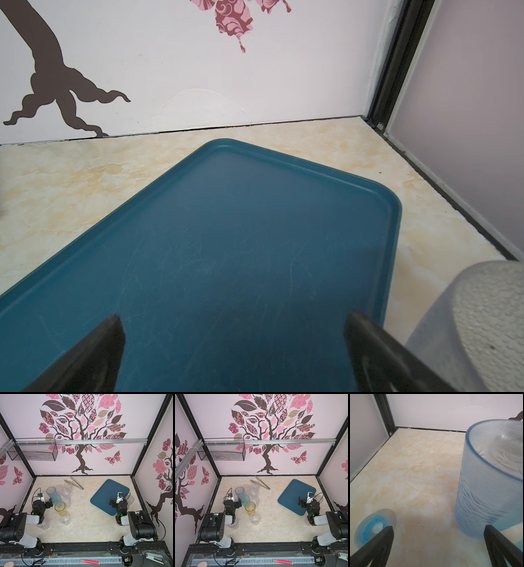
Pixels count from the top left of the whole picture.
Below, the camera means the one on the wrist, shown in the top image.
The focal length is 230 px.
How far off is the frosted tumbler located at x=499, y=336 from the hand's fingertips in centimetres? Tell me briefly. Answer: Something like 9.4 cm.
How far off is the tray located at x=235, y=229 from the hand's fingertips in centimetres? Tell me briefly. Answer: Something like 15.3 cm.
